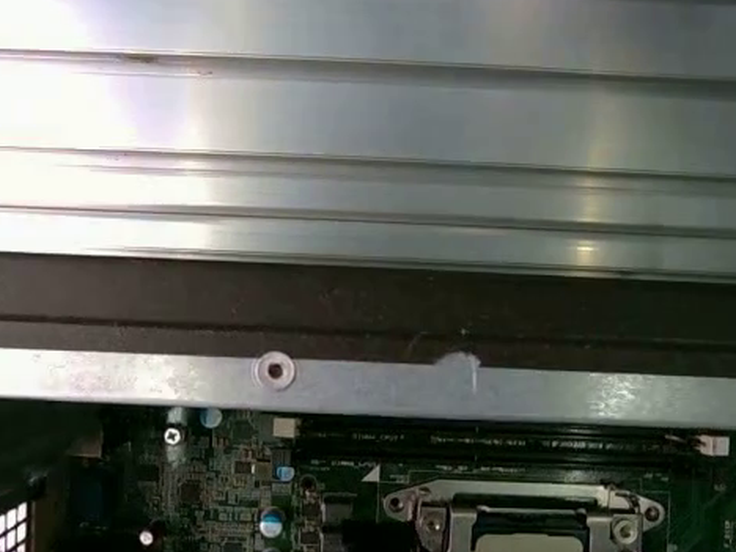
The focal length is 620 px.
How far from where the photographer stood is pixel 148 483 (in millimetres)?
219

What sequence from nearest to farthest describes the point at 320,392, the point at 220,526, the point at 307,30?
the point at 320,392 → the point at 220,526 → the point at 307,30

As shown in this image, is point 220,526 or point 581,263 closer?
point 220,526

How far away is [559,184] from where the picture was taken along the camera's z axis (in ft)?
0.872

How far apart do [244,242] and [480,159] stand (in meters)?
0.104

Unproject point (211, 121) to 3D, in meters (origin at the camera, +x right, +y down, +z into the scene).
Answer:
(-0.065, -0.064, 0.258)

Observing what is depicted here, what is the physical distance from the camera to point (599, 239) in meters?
0.267

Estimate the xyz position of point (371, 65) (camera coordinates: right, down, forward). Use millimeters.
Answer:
(1, -86, 259)

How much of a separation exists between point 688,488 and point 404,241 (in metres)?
0.143

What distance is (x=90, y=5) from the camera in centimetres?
25.3

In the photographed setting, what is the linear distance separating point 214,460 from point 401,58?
0.174 meters

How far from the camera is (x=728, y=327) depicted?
80mm

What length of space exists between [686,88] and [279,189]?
0.566 ft

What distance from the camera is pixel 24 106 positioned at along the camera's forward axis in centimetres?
25.4

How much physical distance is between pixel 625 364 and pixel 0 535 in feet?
0.564

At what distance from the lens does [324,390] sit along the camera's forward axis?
0.255 ft

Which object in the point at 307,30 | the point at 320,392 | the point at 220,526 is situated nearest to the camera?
the point at 320,392

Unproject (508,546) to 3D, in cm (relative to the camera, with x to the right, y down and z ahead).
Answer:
(5.0, 9.5, 21.6)

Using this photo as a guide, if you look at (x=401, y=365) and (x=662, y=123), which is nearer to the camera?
(x=401, y=365)

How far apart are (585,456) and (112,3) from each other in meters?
0.256

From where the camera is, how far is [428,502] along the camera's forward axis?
221 millimetres

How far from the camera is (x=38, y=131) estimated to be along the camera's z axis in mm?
254
